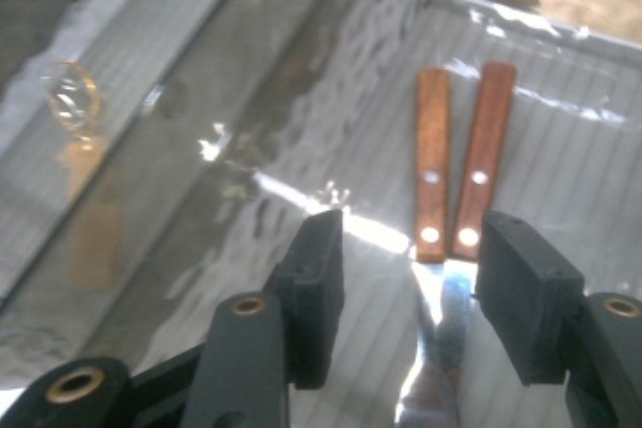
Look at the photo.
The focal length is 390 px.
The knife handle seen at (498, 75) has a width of 0.015 m.
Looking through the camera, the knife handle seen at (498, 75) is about 0.188 m away.
